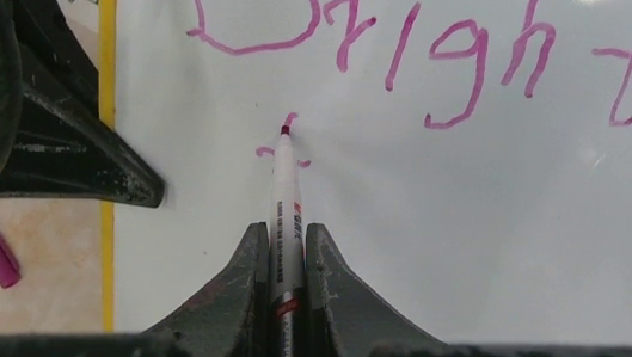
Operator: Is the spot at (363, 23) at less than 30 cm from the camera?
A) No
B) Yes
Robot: B)
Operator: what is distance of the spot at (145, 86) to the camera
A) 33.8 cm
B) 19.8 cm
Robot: B)
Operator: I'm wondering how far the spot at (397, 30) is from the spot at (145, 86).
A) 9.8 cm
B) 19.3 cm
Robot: A)
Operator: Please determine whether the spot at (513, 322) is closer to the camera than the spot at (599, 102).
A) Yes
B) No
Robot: B)
